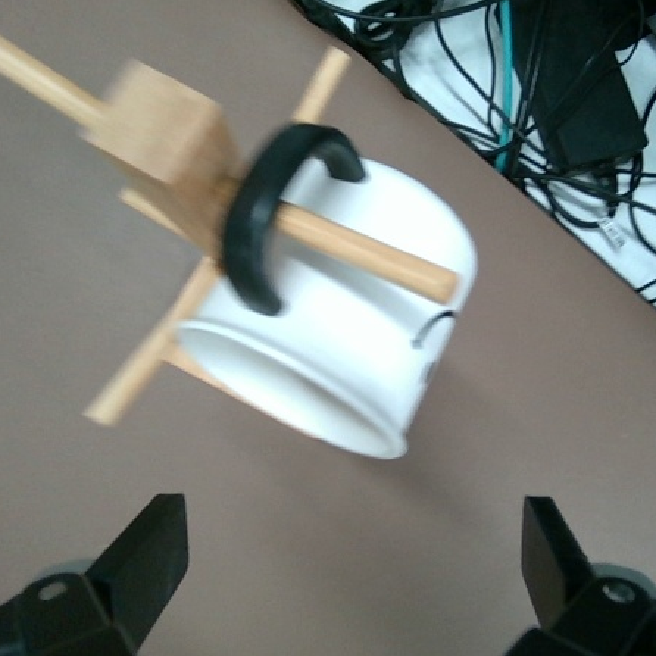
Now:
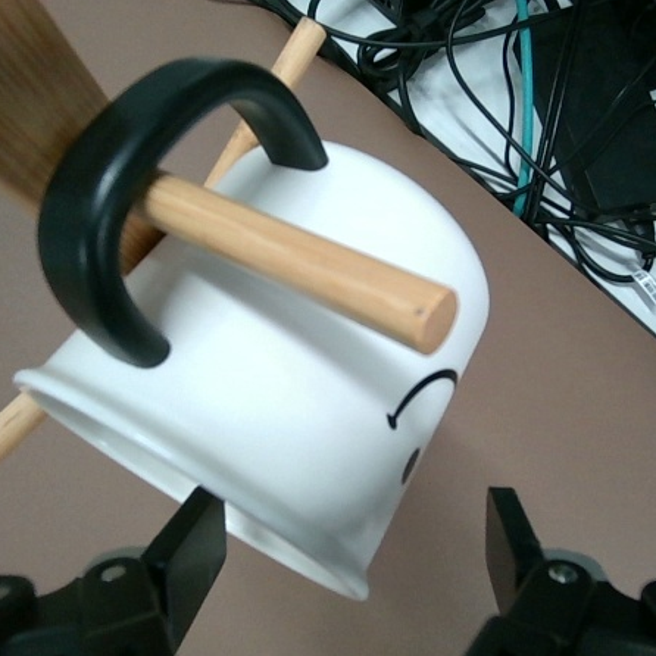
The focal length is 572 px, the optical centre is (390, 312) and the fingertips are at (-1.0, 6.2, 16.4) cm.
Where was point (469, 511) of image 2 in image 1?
[464, 426]
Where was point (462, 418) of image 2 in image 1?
[459, 349]
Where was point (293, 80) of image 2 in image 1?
[330, 101]
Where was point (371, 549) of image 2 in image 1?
[406, 421]
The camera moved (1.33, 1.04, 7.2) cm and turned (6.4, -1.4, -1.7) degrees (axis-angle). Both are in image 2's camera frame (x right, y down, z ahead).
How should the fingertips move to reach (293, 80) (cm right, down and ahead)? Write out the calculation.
In image 1: (330, 101)
Lens distortion: small
Without the rotation = (330, 101) rotated by (-6.4, 1.4, 1.7) degrees = (351, 170)
Disparity in y = 170 - 80 = 90 px
Pixels from centre = 170 - 312 = -142 px
Depth = (focal length * move down - pixels from centre * move ahead) / disparity = (572 * 1.04 - (-142) * 7.2) / 90 = (594.88 - (-1022.4)) / 90 = 1617.28 / 90 = 18.0 cm
Right of the camera = (x - centre x) * depth / focal length = (293 - 390) * 18.0 / 572 = -3.1 cm
Down from the camera = (y - centre y) * depth / focal length = (80 - 312) * 18.0 / 572 = -7.3 cm
Offset = (right, down, depth) - fingertips = (-3.1, -7.3, 18.0) - (-1.0, 6.2, 16.4) = (-2.1, -13.5, 1.6) cm
If I closed now, would that point be between the fingertips? no
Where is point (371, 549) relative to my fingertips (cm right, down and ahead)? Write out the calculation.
In image 1: (406, 421)
Lens distortion: small
Without the rotation = (406, 421) rotated by (-6.4, 1.4, 1.7) degrees = (416, 490)
Disparity in y = 490 - 549 = -59 px
Pixels from centre = 490 - 312 = 178 px
Depth = (focal length * move down - pixels from centre * move ahead) / disparity = (572 * 1.04 - 178 * 7.2) / (-59) = (594.88 - 1281.6) / (-59) = -686.72 / (-59) = 11.6 cm
Right of the camera = (x - centre x) * depth / focal length = (371 - 390) * 11.6 / 572 = -0.4 cm
Down from the camera = (y - centre y) * depth / focal length = (549 - 312) * 11.6 / 572 = 4.8 cm
Offset = (right, down, depth) - fingertips = (-0.4, 4.8, 11.6) - (-1.0, 6.2, 16.4) = (0.6, -1.4, -4.8) cm
If I closed now, would that point be between the fingertips? maybe
